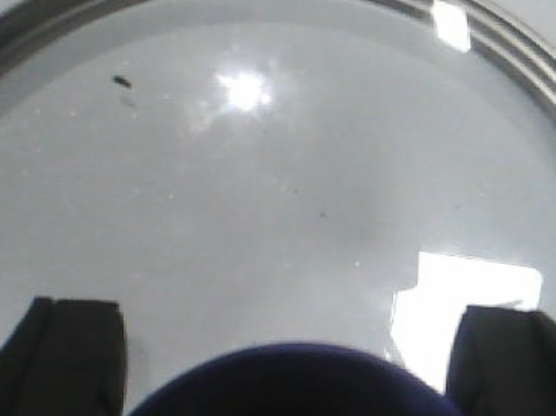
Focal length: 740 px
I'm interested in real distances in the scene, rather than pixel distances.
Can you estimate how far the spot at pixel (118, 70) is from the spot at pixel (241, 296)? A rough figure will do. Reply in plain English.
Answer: It's about 52mm.
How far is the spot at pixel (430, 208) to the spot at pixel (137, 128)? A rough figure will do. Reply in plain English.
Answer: Just about 63mm.
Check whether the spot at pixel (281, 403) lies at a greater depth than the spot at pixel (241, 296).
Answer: no
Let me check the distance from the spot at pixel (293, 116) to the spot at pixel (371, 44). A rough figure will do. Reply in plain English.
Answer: Around 21mm, point to point.
